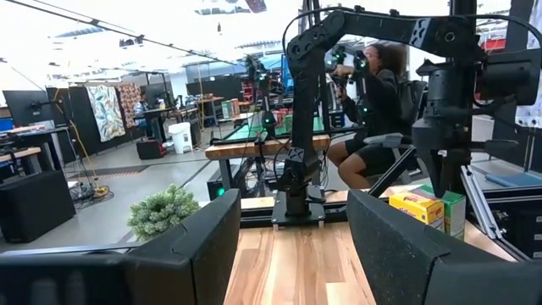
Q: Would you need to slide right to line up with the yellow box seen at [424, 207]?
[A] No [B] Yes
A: [B] Yes
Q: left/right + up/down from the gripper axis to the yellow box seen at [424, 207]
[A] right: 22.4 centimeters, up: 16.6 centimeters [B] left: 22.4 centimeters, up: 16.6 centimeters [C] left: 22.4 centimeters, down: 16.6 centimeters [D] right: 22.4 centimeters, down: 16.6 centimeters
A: [D] right: 22.4 centimeters, down: 16.6 centimeters
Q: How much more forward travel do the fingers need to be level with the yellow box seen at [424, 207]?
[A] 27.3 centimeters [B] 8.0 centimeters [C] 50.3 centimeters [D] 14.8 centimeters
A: [A] 27.3 centimeters
